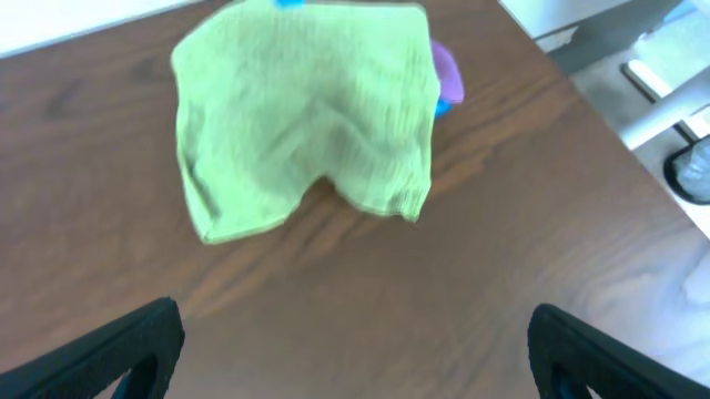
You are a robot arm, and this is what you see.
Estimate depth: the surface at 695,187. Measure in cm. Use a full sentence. The photo places the surface at 695,187 at a depth of 121 centimetres.
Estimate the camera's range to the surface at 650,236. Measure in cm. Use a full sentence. From the lens, the surface at 650,236 is about 38 centimetres away.
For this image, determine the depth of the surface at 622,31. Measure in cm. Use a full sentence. The range from the camera to the surface at 622,31 is 134 centimetres.
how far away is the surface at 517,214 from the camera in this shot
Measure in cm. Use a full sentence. Measured from the camera, the surface at 517,214 is 37 centimetres away.
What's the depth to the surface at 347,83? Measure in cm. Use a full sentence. From where the picture was taken, the surface at 347,83 is about 34 centimetres away.
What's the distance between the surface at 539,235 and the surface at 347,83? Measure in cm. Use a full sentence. Between the surface at 539,235 and the surface at 347,83, the distance is 25 centimetres.
